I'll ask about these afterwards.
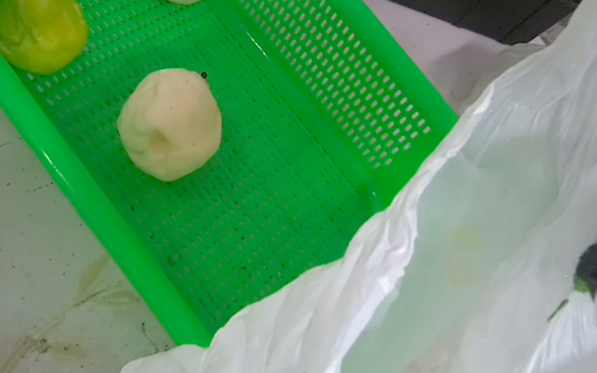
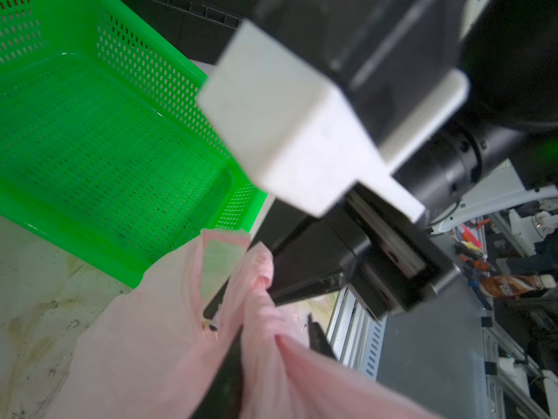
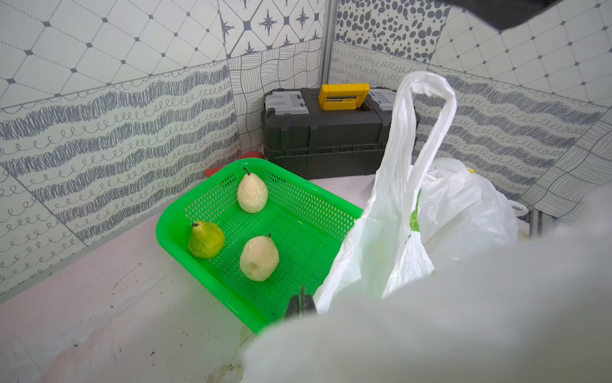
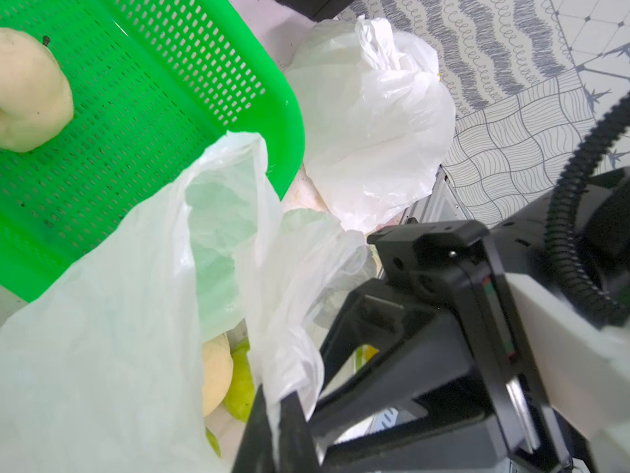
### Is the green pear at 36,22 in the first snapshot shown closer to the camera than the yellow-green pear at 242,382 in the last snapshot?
No

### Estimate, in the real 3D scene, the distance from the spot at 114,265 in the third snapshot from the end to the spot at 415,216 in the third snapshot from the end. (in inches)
9.5 inches

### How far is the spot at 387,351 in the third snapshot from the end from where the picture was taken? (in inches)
19.0 inches

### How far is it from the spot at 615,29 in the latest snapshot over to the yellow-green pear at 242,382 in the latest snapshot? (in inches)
27.3 inches

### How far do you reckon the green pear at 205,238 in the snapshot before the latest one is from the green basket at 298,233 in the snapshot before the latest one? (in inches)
7.6 inches

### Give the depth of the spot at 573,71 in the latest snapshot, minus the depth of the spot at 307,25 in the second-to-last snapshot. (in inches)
-3.6 inches

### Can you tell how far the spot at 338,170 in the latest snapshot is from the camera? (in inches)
16.3 inches

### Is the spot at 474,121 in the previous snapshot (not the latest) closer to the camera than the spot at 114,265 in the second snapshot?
No

